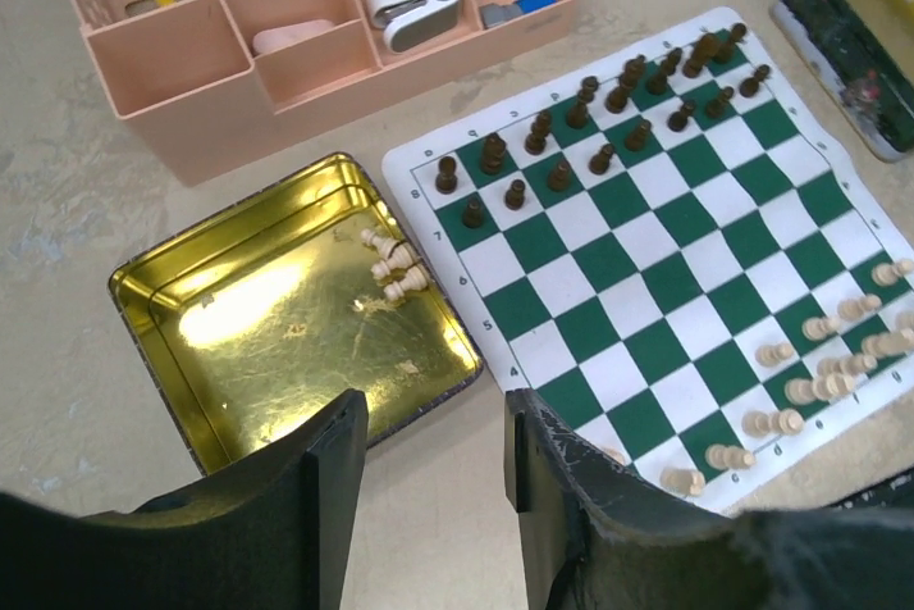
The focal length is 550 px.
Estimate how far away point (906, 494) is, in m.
0.37
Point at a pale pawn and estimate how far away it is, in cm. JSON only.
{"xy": [887, 273], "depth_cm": 40.5}
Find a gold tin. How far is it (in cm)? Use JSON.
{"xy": [265, 327], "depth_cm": 37.2}
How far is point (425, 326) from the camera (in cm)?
37.8
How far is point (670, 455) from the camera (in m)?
0.37
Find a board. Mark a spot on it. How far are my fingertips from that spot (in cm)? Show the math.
Where the fingertips would meet: pixel (442, 401), depth ≈ 14.8 cm
Board: pixel (624, 286), depth ≈ 39.6 cm
Forward = object depth − fingertip depth = 39.6 − 14.8 = 24.8 cm
Right of the fingertips ≈ 11.7 cm
Down from the fingertips ≈ -4.0 cm
Straight-line distance = √(forward² + right² + down²) = √(24.8² + 11.7² + (-4.0)²) = 27.7 cm
